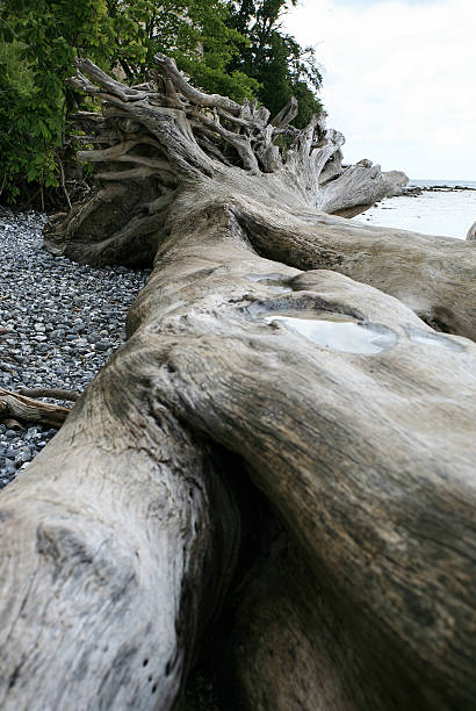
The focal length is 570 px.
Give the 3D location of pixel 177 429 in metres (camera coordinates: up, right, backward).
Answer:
(-0.23, -0.19, -1.77)

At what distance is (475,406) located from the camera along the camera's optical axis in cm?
160

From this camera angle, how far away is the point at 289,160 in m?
7.40

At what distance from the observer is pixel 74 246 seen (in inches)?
260

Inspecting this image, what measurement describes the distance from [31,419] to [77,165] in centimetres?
793

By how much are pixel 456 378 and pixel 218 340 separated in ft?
2.66

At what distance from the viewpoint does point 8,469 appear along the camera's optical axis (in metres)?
2.61

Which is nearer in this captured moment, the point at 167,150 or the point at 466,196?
the point at 167,150

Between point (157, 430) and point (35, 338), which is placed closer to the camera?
point (157, 430)

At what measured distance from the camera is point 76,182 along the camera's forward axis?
388 inches

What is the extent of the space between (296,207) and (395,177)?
4.68 metres

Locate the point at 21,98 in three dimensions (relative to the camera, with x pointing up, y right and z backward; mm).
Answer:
(3732, -3142, -8242)

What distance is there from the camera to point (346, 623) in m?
1.30

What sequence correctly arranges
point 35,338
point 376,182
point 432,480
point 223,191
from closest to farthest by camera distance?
point 432,480 < point 35,338 < point 223,191 < point 376,182

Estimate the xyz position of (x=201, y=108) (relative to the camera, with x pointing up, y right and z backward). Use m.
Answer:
(3.04, -0.45, -7.00)

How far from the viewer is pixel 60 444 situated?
72.7 inches

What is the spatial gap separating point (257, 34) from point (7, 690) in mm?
23740

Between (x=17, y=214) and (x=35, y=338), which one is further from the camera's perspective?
(x=17, y=214)

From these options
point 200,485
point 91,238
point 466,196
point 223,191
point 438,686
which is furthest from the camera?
point 466,196

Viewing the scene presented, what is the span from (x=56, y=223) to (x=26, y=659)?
717 cm

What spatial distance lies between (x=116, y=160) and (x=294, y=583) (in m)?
5.77

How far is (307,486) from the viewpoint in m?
1.38

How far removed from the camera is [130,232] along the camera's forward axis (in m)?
6.22
